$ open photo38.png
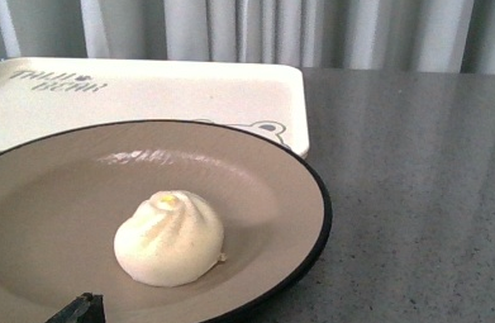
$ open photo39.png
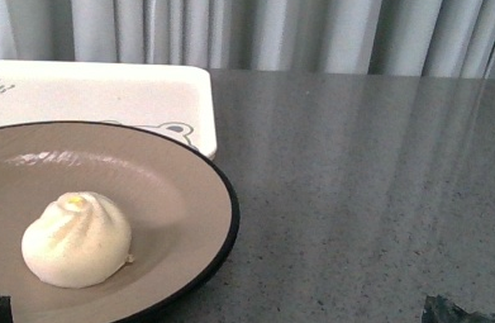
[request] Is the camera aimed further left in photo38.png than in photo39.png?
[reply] Yes.
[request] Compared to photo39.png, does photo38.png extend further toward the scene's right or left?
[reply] Left.
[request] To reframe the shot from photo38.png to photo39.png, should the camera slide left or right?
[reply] Right.
